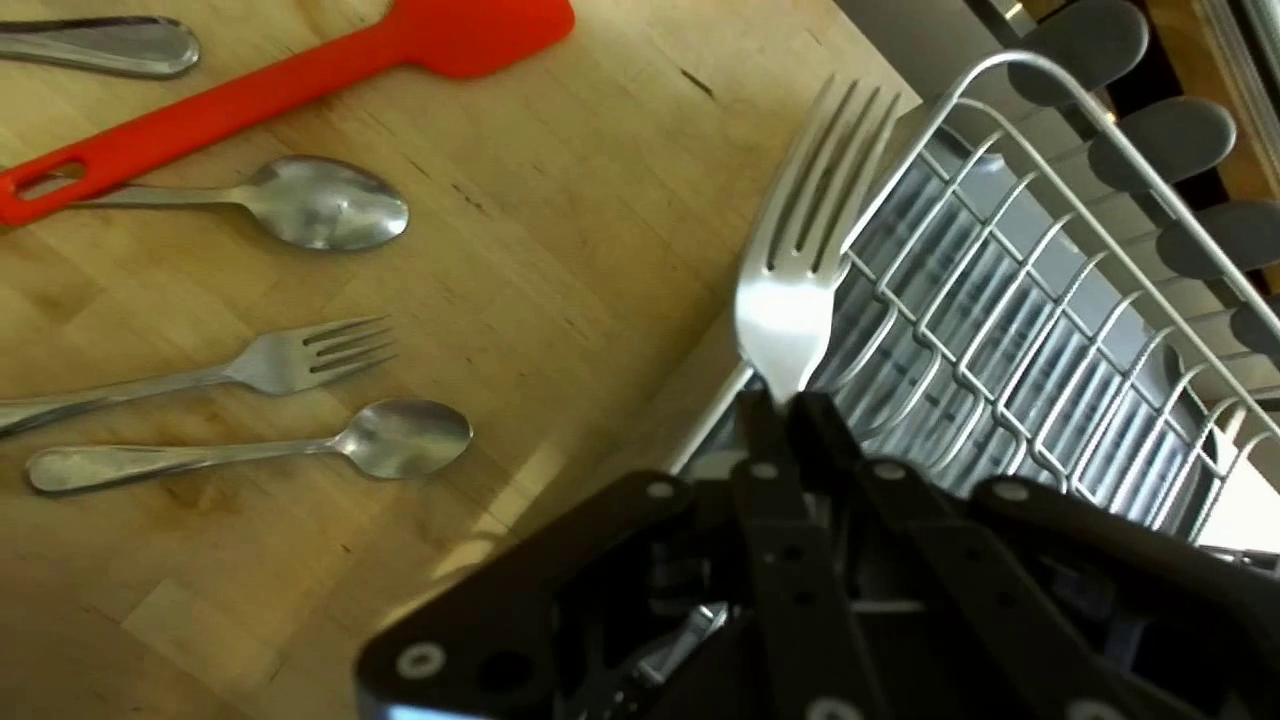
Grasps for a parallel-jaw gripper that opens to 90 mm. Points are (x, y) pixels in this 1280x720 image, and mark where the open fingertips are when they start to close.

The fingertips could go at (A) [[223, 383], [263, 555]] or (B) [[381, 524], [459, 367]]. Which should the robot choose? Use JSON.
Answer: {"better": "B", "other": "off_balance"}

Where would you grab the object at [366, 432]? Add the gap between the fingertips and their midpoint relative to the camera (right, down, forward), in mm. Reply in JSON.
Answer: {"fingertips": [[373, 358], [403, 523]], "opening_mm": 74, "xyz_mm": [-114, 35, 325]}

